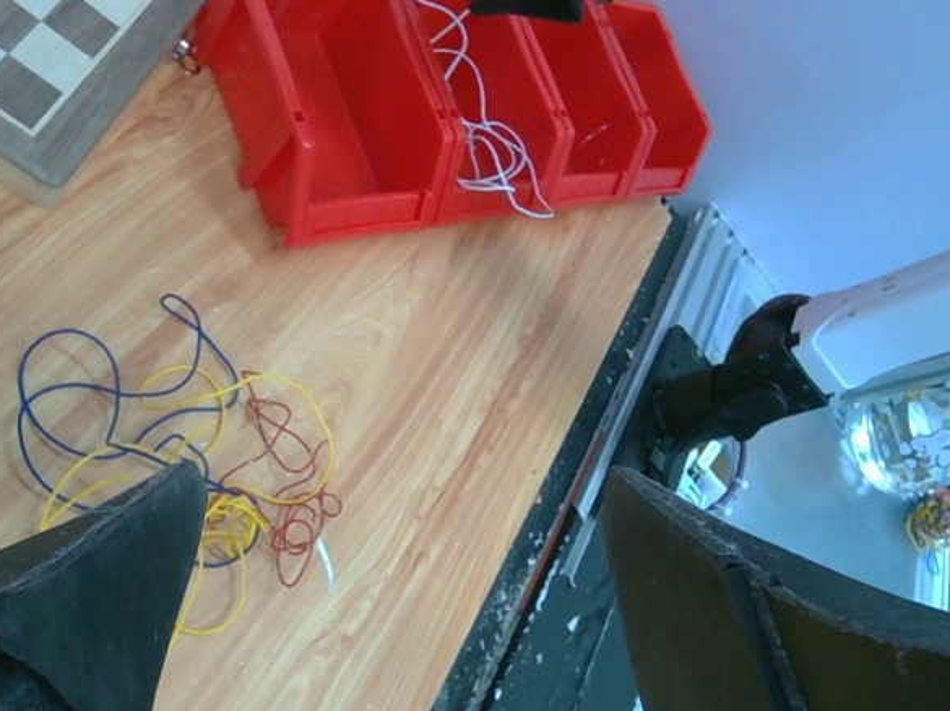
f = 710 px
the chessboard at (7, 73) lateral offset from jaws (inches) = left 8
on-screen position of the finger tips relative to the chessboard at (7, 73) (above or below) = below
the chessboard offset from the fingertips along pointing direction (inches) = 11
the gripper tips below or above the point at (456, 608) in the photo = above
